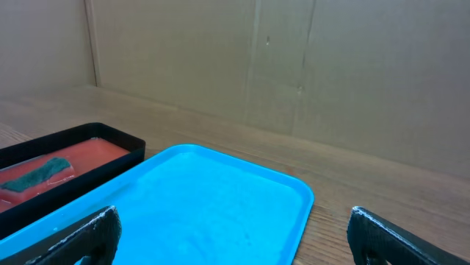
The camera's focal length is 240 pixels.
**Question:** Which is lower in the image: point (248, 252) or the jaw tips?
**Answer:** Point (248, 252)

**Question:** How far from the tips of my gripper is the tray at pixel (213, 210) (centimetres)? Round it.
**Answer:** 27 centimetres

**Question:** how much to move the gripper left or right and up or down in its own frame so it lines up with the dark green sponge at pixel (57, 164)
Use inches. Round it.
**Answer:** Left: 12 inches, down: 6 inches

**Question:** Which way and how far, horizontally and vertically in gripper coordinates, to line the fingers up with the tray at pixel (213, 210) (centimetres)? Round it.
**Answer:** Left: 3 centimetres, down: 18 centimetres

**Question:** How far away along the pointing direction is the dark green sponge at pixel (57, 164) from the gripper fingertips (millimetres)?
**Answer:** 263 millimetres

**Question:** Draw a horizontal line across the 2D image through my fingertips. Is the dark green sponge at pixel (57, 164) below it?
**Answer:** No

